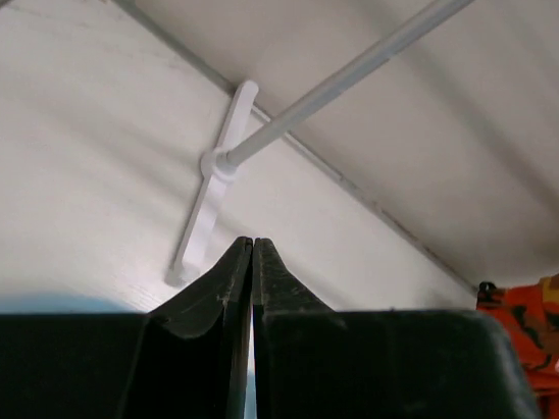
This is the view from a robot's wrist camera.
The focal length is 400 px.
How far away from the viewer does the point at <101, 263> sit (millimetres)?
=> Looking through the camera, the point at <101, 263> is about 464 millimetres away.
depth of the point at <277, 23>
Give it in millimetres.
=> In this image, the depth of the point at <277, 23> is roughly 589 millimetres.
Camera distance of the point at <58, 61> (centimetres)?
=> In camera coordinates, the point at <58, 61> has a depth of 51.3 centimetres.
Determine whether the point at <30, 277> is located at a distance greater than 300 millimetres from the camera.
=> Yes
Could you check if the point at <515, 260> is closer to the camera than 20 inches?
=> No
